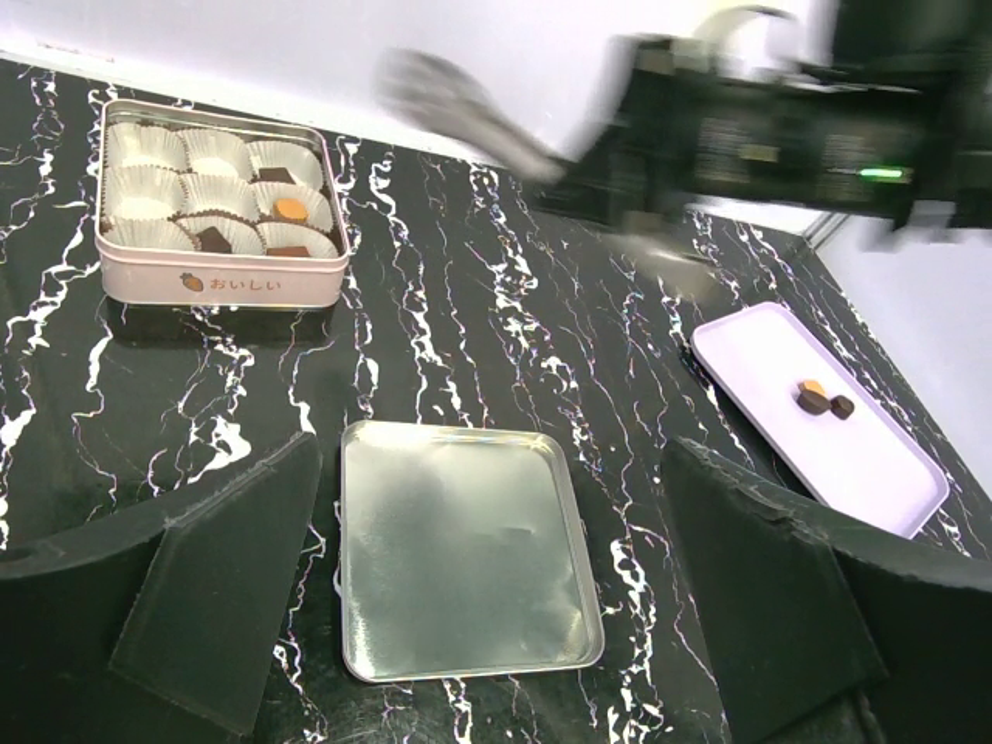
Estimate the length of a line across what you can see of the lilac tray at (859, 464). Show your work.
True span ≈ 31.0 cm
Edges: (722, 319), (921, 527)
Apparent span = √((921 - 722)² + (527 - 319)²) = 288 px
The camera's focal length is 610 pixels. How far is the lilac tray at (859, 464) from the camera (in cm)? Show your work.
Depth = focal length · true span / apparent span = 610 · 31.0 / 288 = 65.7 cm
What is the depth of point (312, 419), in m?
0.458
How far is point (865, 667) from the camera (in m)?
0.070
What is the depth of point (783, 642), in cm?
8.9
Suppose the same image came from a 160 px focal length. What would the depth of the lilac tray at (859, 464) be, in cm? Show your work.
Depth = focal length · true span / apparent span = 160 · 31.0 / 288 = 17.2 cm
